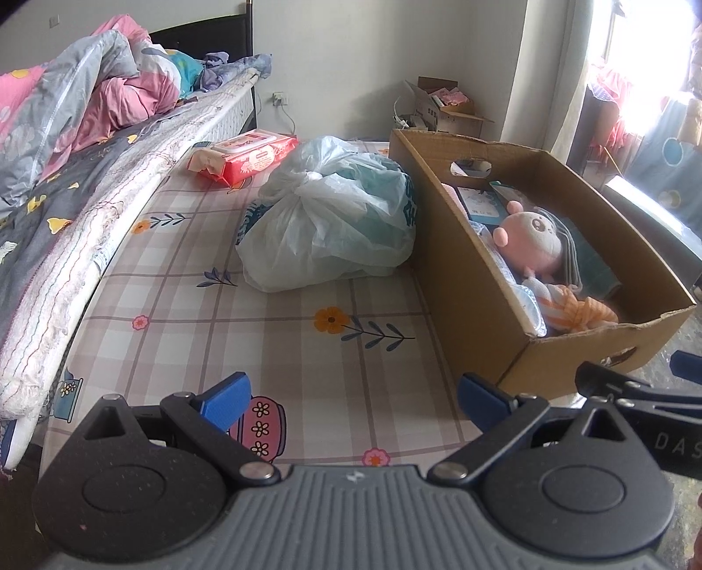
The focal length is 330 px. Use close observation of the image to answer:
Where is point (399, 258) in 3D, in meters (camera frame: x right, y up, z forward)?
(0.044, 0.041, 0.324)

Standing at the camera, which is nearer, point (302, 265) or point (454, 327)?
point (454, 327)

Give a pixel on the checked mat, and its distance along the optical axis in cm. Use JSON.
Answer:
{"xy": [263, 316], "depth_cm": 32.4}

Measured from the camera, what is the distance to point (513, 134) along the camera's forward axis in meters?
1.446

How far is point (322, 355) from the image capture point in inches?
11.68

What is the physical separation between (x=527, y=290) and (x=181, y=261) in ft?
1.292

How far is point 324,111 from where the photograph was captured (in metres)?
1.796

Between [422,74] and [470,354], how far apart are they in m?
2.050

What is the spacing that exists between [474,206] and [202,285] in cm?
39.3

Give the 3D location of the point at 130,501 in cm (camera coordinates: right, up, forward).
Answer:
(-4.3, -3.9, 4.3)

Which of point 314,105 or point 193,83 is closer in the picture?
point 193,83

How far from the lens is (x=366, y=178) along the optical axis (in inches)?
13.25

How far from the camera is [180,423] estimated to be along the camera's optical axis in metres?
0.075

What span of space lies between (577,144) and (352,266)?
2.002 metres

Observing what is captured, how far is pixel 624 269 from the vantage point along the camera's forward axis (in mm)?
328

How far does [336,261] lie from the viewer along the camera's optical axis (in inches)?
12.60

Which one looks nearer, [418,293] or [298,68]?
[418,293]

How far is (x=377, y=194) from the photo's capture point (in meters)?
0.324
